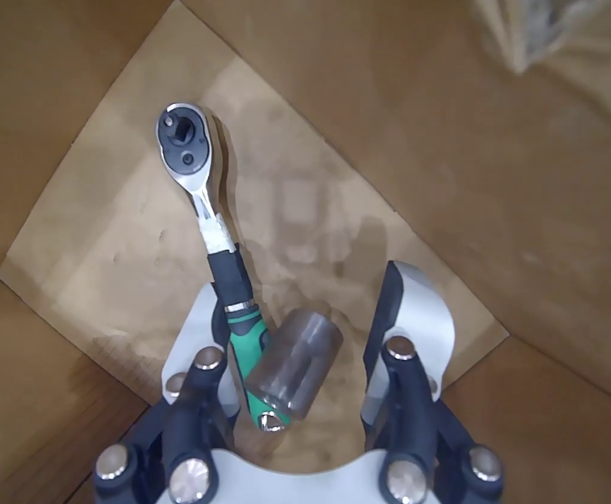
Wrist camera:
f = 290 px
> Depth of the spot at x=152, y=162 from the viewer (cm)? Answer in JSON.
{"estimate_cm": 17.6}
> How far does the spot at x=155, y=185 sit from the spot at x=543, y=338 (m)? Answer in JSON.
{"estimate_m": 0.232}
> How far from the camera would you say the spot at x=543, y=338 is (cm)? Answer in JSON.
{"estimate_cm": 13.7}
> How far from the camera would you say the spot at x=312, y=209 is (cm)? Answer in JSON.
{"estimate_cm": 17.6}
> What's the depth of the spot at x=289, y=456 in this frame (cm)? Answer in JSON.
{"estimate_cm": 20.6}
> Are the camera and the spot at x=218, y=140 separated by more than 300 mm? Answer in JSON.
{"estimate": false}
